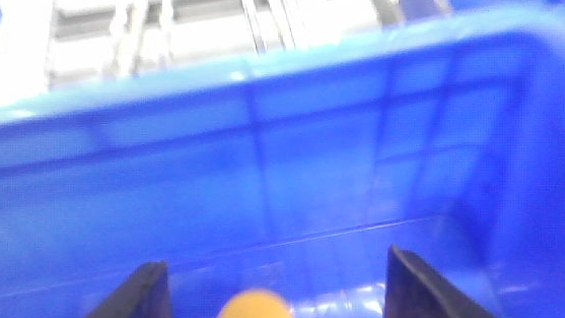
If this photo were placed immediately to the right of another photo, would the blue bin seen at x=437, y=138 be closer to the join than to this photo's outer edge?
No
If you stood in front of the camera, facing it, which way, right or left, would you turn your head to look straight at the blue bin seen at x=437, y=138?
Left
